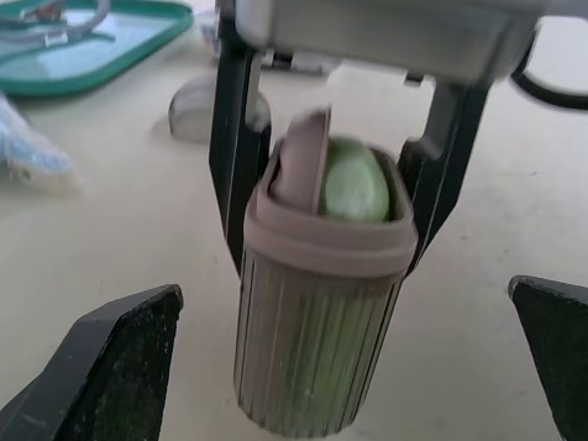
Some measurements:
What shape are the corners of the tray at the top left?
Rounded.
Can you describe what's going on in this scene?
A gripper with black fingers is around a ribbed, brownish translucent container above a pale surface. More dark gripper parts show at the lower left and right edges. In the blurry background there is a teal-rimmed tray, a crinkled plastic-looking item and a few other objects.
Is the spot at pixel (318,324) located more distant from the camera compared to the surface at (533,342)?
yep
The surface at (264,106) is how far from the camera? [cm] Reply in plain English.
14 cm.
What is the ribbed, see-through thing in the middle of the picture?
It looks like a small ribbed plastic container with something pale green inside.
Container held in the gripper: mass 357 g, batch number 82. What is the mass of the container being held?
357 g
